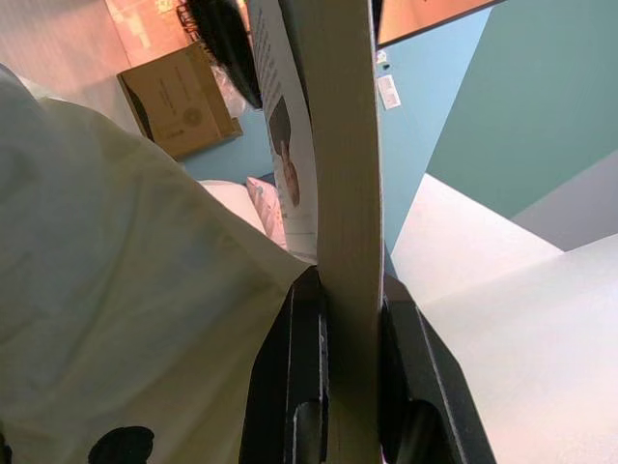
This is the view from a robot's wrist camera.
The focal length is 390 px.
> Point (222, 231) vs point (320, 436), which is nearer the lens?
point (320, 436)
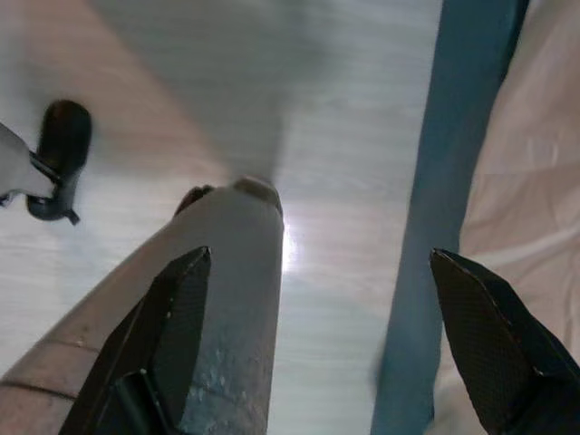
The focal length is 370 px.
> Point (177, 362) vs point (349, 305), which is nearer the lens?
point (177, 362)
